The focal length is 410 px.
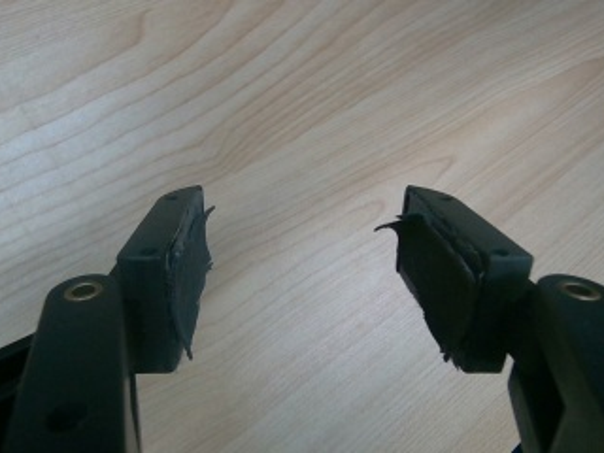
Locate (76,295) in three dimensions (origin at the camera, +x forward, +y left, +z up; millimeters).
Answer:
(72, 41, -13)

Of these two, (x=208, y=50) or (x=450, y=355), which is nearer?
(x=450, y=355)

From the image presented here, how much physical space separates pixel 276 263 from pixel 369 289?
0.145 feet

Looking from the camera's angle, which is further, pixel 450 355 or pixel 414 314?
pixel 414 314

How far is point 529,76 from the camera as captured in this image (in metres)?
0.244

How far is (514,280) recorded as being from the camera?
0.259 ft

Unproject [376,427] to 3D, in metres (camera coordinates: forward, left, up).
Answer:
(0.175, -0.031, -0.085)

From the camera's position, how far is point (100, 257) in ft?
0.505

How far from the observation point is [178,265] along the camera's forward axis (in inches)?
3.18

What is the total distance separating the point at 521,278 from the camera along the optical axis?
0.259 ft

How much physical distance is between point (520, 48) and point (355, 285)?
17.8 centimetres

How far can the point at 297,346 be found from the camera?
0.561ft

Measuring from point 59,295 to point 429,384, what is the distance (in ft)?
0.536

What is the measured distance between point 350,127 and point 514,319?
0.138m

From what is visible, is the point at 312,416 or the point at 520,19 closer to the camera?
the point at 312,416

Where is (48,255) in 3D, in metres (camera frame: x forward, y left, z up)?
(0.148, 0.097, -0.011)

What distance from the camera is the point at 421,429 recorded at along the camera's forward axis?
0.181 meters

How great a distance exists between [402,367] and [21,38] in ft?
0.706

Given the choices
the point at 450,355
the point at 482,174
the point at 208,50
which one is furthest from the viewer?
the point at 482,174

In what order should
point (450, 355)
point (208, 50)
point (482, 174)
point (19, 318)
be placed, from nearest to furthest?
point (450, 355), point (19, 318), point (208, 50), point (482, 174)

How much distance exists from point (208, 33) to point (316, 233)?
106 mm

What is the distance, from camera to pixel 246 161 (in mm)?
181

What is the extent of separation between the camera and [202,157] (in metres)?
0.175
